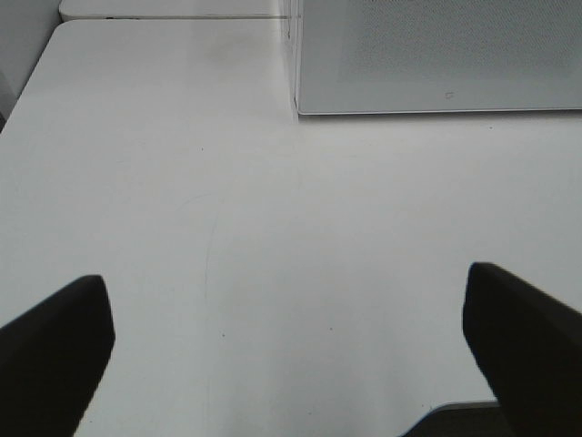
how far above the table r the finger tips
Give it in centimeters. ~25.1 cm.
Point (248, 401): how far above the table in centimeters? ~0.0 cm.
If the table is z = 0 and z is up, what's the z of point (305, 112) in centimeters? ~1.9 cm.
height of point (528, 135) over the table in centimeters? ~0.0 cm.
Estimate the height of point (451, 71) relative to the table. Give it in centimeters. ~6.8 cm.
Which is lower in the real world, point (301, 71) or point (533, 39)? Point (301, 71).
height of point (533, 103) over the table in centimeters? ~2.3 cm.
